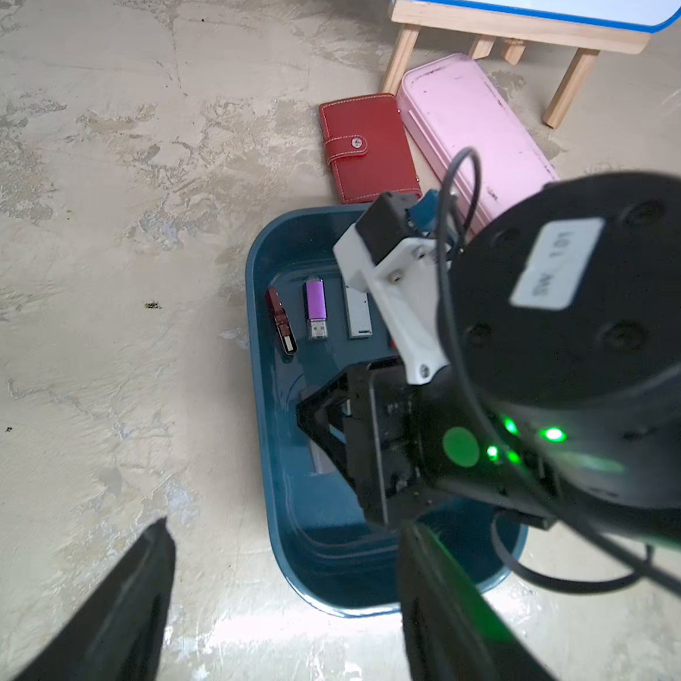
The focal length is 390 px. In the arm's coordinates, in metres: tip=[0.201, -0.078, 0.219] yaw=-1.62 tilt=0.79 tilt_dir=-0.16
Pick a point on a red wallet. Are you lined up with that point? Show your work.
Red wallet: pixel (367, 150)
Going straight down, the gripper lands at: (267, 494)
Offset right in the image: about 0.089 m
Offset up in the image: about 0.272 m
Image right, in the arm's axes = (cos(yaw), sin(yaw)) = (cos(-1.62), sin(-1.62)) = (-0.049, -0.999)
Image up, in the arm's axes = (-sin(yaw), cos(yaw)) = (0.999, -0.049)
Move = offset right * image right + offset up * image up = 0.089 * (-0.049, -0.999) + 0.272 * (0.999, -0.049) = (0.267, -0.102) m
Target = tip + move = (0.201, -0.078) + (0.267, -0.102) = (0.468, -0.180) m
Distance to move = sqrt(0.267^2 + (-0.102)^2) = 0.286 m
Lined up (within 0.02 m)? 0.286 >= 0.02, so no
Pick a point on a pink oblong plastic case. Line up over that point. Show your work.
Pink oblong plastic case: pixel (456, 113)
Going straight down, the gripper lands at: (267, 494)
Offset right in the image: about 0.170 m
Offset up in the image: about 0.303 m
Image right, in the arm's axes = (cos(yaw), sin(yaw)) = (cos(-1.62), sin(-1.62)) = (-0.049, -0.999)
Image up, in the arm's axes = (-sin(yaw), cos(yaw)) = (0.999, -0.049)
Move = offset right * image right + offset up * image up = 0.170 * (-0.049, -0.999) + 0.303 * (0.999, -0.049) = (0.294, -0.185) m
Target = tip + move = (0.201, -0.078) + (0.294, -0.185) = (0.495, -0.263) m
Distance to move = sqrt(0.294^2 + (-0.185)^2) = 0.347 m
Already lined up (within 0.02 m)? 0.347 >= 0.02, so no
